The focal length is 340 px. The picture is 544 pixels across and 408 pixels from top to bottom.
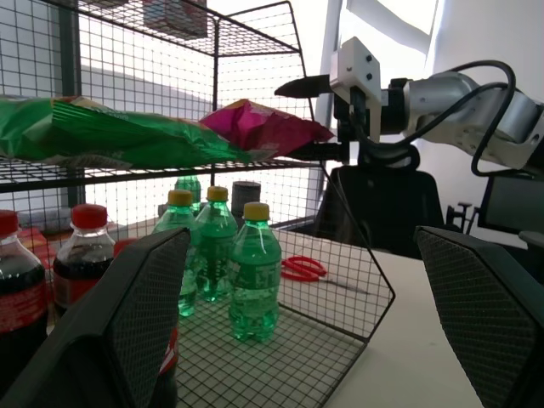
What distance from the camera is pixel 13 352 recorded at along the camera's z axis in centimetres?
26.3

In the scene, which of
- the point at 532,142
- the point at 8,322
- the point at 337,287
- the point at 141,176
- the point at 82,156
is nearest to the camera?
the point at 82,156

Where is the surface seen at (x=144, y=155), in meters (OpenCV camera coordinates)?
(-0.075, -0.031, 0.197)

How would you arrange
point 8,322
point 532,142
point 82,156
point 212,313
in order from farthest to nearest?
point 212,313 > point 532,142 > point 8,322 > point 82,156

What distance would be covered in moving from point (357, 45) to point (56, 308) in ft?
1.163

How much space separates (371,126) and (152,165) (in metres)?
0.222

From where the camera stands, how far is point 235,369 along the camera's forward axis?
339 mm

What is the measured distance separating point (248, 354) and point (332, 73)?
30.1 centimetres

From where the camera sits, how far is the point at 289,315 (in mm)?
451

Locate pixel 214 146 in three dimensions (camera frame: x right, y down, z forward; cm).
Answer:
(-4.0, -4.3, 23.2)

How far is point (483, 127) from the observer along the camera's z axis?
0.311 meters

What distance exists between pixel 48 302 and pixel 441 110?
16.05 inches

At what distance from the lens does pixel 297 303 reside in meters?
0.485

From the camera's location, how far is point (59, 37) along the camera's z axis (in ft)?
2.666

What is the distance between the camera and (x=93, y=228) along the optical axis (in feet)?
0.950

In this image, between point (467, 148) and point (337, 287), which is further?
point (337, 287)

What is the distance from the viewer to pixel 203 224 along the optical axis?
0.433 m

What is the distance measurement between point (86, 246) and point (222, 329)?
0.190 m

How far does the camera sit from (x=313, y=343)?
394 mm

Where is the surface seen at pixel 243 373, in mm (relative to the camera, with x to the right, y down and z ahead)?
(-29, 167, 334)

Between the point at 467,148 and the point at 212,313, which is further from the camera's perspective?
the point at 212,313

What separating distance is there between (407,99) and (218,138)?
8.06 inches

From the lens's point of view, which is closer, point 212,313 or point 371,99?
point 371,99
